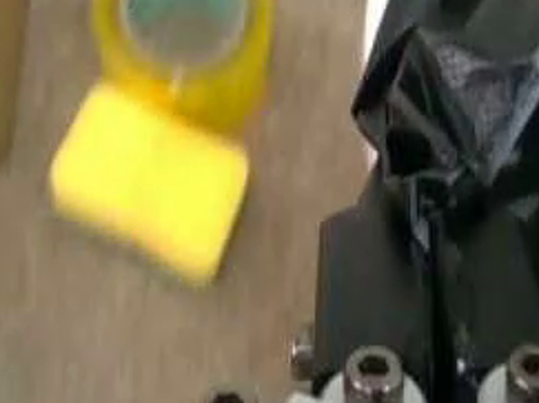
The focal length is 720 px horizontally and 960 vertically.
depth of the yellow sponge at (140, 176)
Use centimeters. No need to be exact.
45 centimeters
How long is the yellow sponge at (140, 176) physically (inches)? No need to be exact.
4 inches
